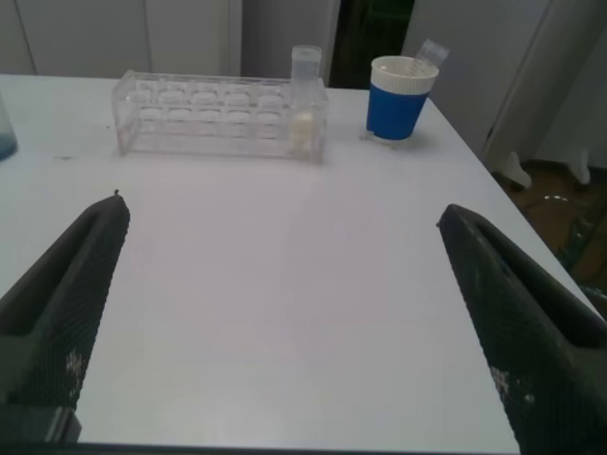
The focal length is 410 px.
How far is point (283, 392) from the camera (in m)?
0.265
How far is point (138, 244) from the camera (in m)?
0.365
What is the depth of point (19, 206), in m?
0.402
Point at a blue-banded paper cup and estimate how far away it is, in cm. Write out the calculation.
Position in the image: (400, 90)
Edges: (378, 137), (409, 57)
Span in pixels = sqrt((409 - 378)^2 + (137 - 57)^2) = 86 px
Physical span ≈ 10.5 cm
Distance from the camera = focal length * physical span / span in pixels = 410 * 10.5 / 86 = 50.1 cm
